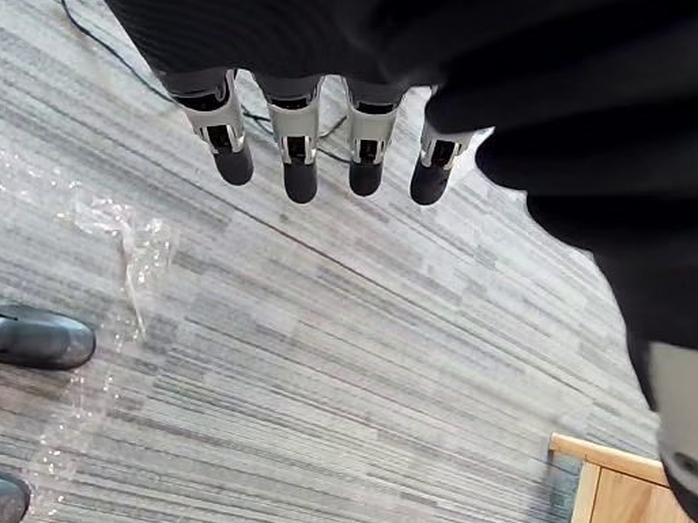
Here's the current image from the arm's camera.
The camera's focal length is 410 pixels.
So is the point at (219, 10) further from the camera than 3 centimetres, would you say?
(a) Yes (b) No

(a) Yes

How far back from the point at (161, 98) is the point at (634, 458) along the optical axis?
(a) 9 centimetres (b) 14 centimetres (c) 21 centimetres (d) 32 centimetres

(c) 21 centimetres

What depth does the camera see the point at (512, 467) at?
(a) 129 centimetres (b) 84 centimetres (c) 197 centimetres (d) 302 centimetres

(b) 84 centimetres

Roughly how far is the point at (219, 10) from the point at (441, 103) in the actual scene?
(a) 2 centimetres (b) 1 centimetre (c) 4 centimetres

(c) 4 centimetres

what is distance of the point at (441, 103) to the camera
(a) 13 centimetres (b) 7 centimetres

(b) 7 centimetres

